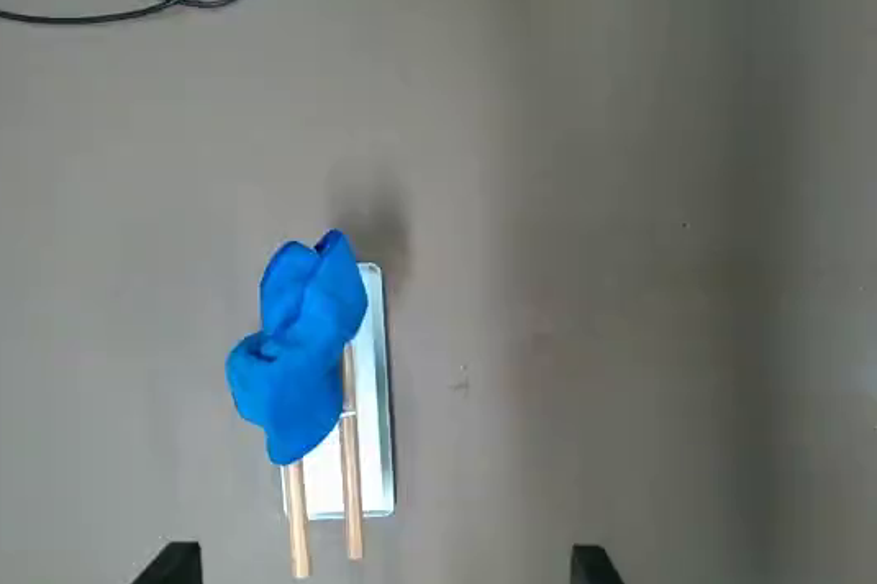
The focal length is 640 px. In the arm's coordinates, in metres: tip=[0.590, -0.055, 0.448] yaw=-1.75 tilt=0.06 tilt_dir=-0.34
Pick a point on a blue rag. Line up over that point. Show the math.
Blue rag: at (284, 371)
Going straight down, the gripper lands at: (419, 369)
Gap right in the picture ≈ -0.088 m
Gap up in the picture ≈ 0.017 m
Picture right, in the arm's axes = (cos(yaw), sin(yaw)) = (cos(-1.75), sin(-1.75)) = (-0.178, -0.984)
Picture up, in the arm's axes = (-sin(yaw), cos(yaw)) = (0.984, -0.178)
Move = gap right · picture right + gap up · picture up = -0.088 · (-0.178, -0.984) + 0.017 · (0.984, -0.178) = (0.032, 0.084) m
Goal = tip + move = (0.590, -0.055) + (0.032, 0.084) = (0.622, 0.029) m
Length of the move = √(0.032² + 0.084²) = 0.090 m
Lined up to begin with (within 0.02 m)? 0.090 ≥ 0.02, so no
